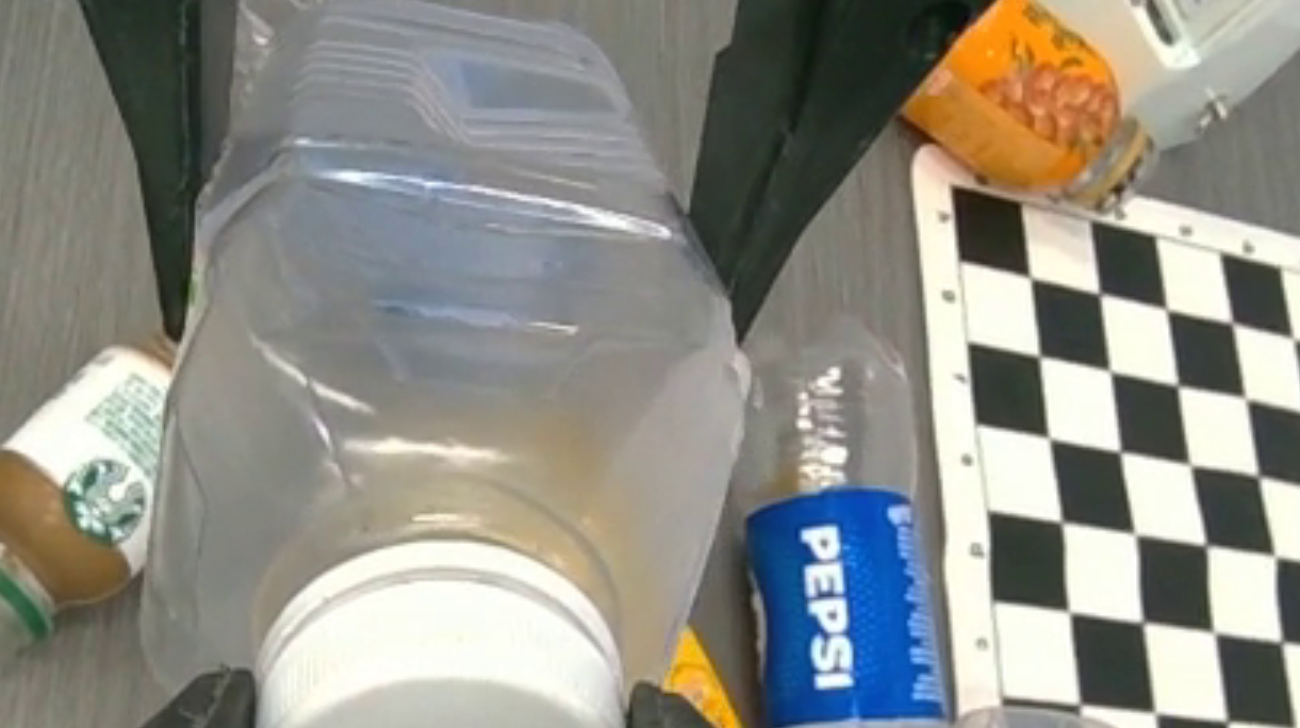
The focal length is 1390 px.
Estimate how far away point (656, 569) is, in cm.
17.7
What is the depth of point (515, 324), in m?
0.169
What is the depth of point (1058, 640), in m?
0.535
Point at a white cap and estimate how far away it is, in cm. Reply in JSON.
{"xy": [435, 716], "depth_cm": 13.4}
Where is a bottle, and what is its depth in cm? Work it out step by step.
Position in the image: (455, 403)
Endpoints: (166, 430), (712, 517)
Size in pixels = √((712 - 166)² + (517 - 430)²) = 553 px
True size ≈ 7.1 cm
Depth = focal length · true size / size in pixels = 1390 · 7.1 / 553 = 17.8 cm
